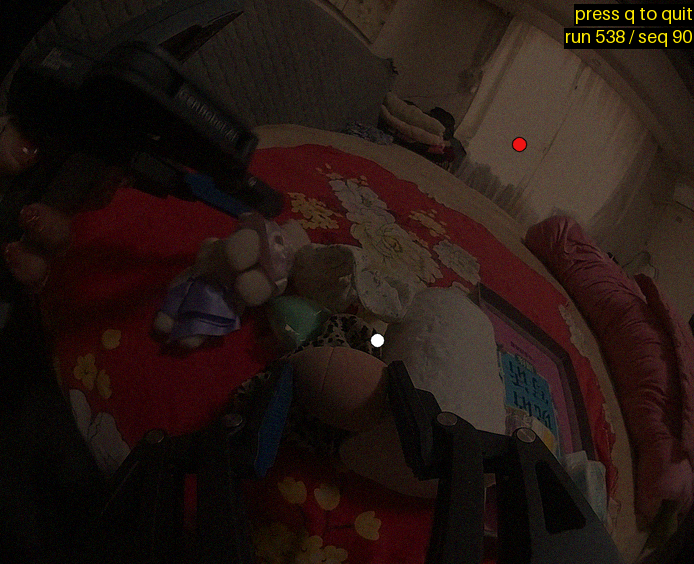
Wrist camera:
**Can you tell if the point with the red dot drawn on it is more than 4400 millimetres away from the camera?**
No.

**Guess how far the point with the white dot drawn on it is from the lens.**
168 millimetres.

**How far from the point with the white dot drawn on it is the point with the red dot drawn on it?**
2954 millimetres.

